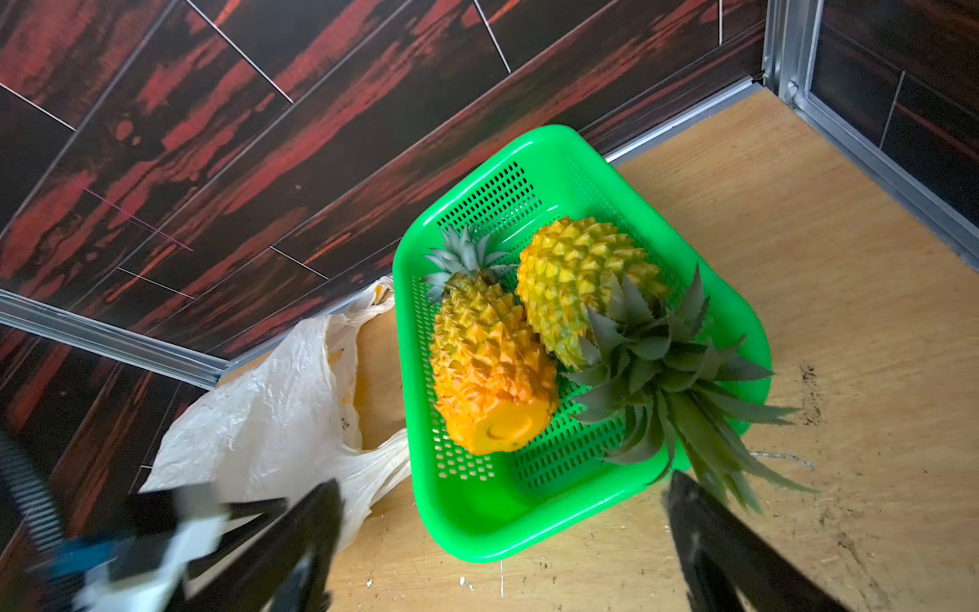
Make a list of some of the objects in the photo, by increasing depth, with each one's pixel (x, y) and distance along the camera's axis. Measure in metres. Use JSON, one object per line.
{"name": "pineapple", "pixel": [645, 367], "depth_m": 0.178}
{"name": "pineapple", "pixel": [568, 268], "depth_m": 0.250}
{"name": "pineapple", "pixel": [495, 387], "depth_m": 0.263}
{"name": "green plastic basket", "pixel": [493, 507], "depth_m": 0.286}

